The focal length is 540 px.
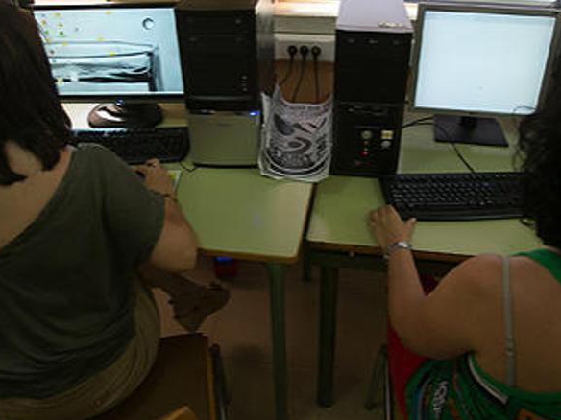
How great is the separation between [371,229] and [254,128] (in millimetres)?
418

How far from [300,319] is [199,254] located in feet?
2.99

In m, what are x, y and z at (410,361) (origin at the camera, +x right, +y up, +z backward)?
(0.27, -0.32, -1.10)

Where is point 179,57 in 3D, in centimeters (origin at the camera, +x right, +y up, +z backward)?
(-27, 41, -145)

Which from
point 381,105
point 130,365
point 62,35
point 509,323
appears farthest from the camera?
point 62,35

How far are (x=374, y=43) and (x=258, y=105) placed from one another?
13.2 inches

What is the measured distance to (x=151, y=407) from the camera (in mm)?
1123

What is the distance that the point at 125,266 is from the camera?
1038 millimetres

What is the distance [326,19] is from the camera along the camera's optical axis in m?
1.89

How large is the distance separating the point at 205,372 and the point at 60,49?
40.9 inches

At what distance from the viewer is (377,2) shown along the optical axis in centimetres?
150

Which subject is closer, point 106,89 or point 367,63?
point 367,63

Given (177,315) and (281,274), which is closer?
(281,274)

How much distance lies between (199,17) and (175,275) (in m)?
0.65

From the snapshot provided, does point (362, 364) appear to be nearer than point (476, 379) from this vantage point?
No

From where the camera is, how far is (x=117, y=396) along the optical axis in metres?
1.10

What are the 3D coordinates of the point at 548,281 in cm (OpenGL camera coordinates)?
(36, -10, -69)

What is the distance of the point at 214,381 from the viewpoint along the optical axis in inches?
47.1

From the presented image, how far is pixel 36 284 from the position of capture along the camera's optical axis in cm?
93

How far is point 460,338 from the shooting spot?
767mm

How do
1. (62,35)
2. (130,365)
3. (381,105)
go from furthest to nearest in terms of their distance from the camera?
1. (62,35)
2. (381,105)
3. (130,365)

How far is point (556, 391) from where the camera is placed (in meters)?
0.69

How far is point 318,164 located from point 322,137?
9 centimetres
